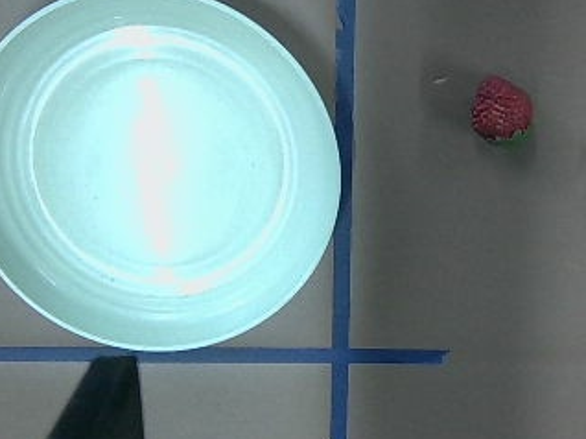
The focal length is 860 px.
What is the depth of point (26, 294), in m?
0.464
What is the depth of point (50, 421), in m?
0.516
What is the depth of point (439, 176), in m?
0.470
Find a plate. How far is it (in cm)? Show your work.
Position in the image: (150, 168)
Edges: (12, 31), (283, 303)
Span in the image = sqrt((283 - 12)^2 + (303 - 31)^2) = 384 px
Actual span ≈ 19.7 cm
Distance from the camera = focal length * actual span / span in the image = 860 * 19.7 / 384 = 44.1 cm
